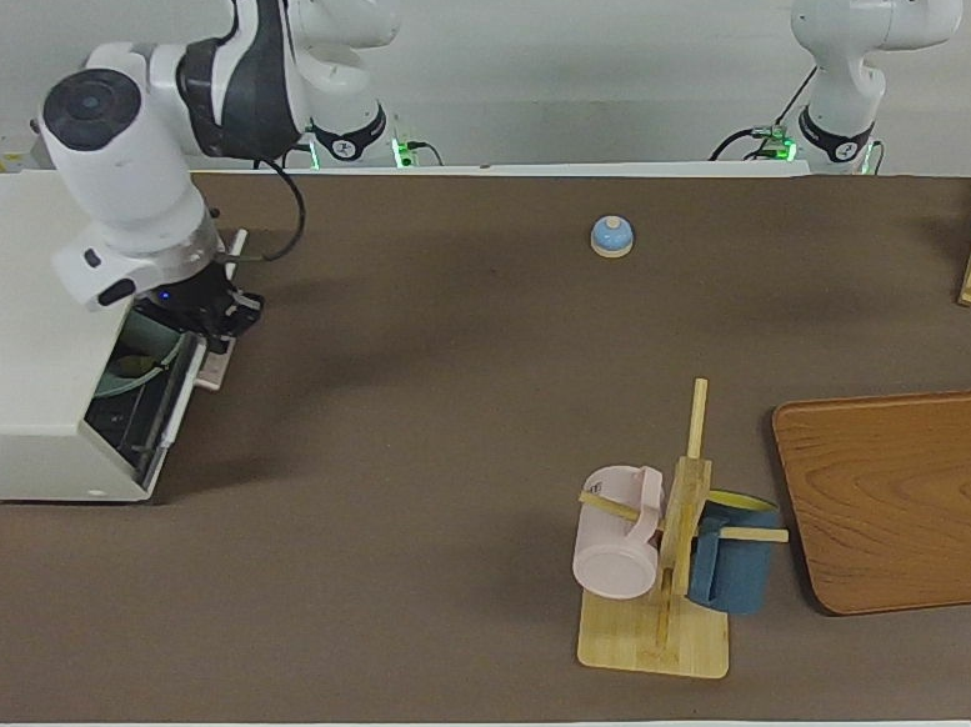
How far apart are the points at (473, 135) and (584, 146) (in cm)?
28.8
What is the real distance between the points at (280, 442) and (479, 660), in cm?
37.0
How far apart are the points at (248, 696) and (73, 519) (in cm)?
31.5
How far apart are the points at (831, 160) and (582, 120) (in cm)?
79.0
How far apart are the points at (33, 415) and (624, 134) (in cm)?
150.0
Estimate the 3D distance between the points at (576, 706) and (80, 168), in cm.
66.3
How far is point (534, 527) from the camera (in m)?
0.901
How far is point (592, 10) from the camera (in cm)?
169.5
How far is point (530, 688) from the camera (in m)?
0.801
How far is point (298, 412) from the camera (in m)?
0.988
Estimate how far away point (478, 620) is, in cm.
84.2
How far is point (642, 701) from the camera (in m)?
0.794
